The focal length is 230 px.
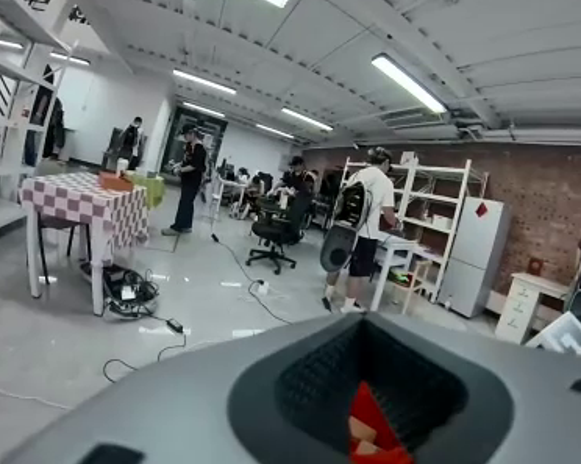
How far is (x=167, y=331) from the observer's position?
150.1 cm

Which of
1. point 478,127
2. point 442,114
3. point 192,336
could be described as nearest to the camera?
point 192,336

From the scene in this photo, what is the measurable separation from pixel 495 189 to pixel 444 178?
889 millimetres

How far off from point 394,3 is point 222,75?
3.883m

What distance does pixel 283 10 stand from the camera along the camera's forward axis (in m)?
1.909

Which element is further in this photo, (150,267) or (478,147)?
(478,147)

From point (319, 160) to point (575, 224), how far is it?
5166mm

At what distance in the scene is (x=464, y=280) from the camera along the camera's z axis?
7.492 feet

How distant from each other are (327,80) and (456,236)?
10.026 ft

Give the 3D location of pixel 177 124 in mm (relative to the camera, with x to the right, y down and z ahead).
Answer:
(-2857, -2486, 5377)

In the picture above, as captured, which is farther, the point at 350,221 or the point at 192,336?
the point at 350,221

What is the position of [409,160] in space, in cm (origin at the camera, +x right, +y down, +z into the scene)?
(191.0, -116.5, 334.5)

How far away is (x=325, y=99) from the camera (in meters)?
4.018

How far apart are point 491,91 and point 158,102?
6.154 meters

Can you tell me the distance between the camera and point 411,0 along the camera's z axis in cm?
119.4

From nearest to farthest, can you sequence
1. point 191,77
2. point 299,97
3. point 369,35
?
point 369,35 → point 191,77 → point 299,97

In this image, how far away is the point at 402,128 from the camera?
362.0 cm

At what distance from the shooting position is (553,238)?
66.42 inches

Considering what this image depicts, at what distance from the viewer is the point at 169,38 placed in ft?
9.945

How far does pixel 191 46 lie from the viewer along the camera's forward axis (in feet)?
10.517

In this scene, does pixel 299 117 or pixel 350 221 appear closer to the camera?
pixel 350 221

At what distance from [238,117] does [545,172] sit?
5893 millimetres

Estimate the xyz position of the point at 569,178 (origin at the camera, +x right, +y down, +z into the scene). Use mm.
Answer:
(3249, -531, 1488)
